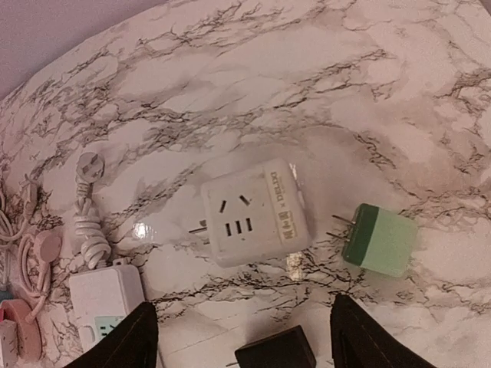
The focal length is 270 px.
In the real scene, the small black adapter @ (276, 355) and the pale green square plug @ (381, 241) are separated by 103 millimetres, point to point.
From the lens, the small white cube socket is about 150 millimetres away.
The small white cube socket has a width of 58 millimetres.
